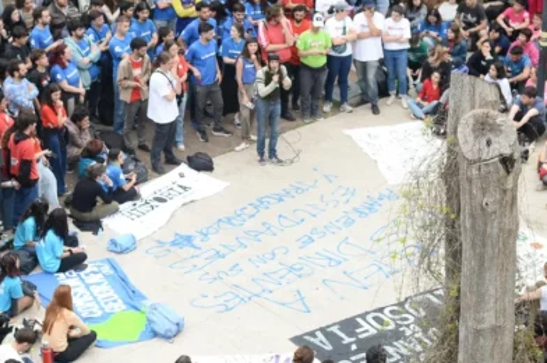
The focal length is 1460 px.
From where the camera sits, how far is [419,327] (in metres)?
10.1

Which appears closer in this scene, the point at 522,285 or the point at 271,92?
the point at 522,285

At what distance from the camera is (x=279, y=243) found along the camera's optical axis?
1561 cm

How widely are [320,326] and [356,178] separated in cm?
324

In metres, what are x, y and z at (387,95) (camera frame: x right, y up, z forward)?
(1.48, 1.12, 19.08)

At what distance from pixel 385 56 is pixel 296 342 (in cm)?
580

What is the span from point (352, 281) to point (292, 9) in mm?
4522

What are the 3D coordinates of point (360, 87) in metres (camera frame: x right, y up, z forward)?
(1.12, 1.21, 18.74)

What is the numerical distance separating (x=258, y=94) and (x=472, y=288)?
798cm

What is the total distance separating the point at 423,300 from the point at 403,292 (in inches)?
170

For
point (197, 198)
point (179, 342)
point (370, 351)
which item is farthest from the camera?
point (197, 198)

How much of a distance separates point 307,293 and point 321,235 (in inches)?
47.6

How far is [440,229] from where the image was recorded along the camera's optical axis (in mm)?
9614

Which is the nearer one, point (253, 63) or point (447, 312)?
point (447, 312)

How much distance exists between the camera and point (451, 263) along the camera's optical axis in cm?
952

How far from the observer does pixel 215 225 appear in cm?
1598

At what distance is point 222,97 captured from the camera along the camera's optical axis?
1806 centimetres

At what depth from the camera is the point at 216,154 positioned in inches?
690

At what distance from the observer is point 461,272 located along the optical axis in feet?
30.9

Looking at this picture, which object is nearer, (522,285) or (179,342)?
(522,285)

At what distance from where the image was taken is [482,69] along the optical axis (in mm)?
18486

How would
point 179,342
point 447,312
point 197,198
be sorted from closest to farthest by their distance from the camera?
1. point 447,312
2. point 179,342
3. point 197,198

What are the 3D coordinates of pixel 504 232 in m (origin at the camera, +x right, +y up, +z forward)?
(1.42, -0.31, 9.06)
